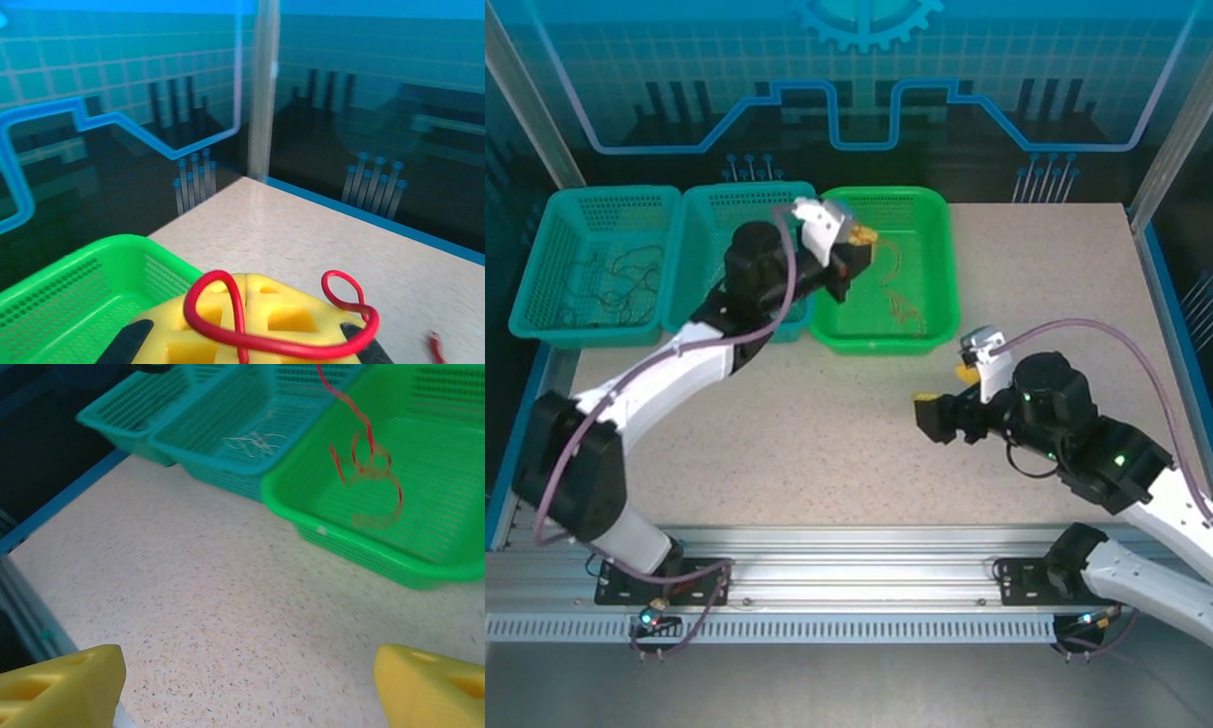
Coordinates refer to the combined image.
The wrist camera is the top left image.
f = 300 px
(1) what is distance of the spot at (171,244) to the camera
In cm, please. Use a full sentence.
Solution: The spot at (171,244) lies at roughly 58.3 cm from the camera.
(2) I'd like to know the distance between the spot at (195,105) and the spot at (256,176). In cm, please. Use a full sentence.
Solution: distance from the spot at (195,105) to the spot at (256,176) is roughly 31.1 cm
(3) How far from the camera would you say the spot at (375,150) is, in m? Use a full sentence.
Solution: In this image, the depth of the spot at (375,150) is roughly 0.644 m.
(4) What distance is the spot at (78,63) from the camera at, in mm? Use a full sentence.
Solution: In this image, the depth of the spot at (78,63) is roughly 400 mm.
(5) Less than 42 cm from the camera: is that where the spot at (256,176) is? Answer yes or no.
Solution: No
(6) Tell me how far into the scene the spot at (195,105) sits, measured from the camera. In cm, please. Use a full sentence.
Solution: The range from the camera to the spot at (195,105) is 60.2 cm.
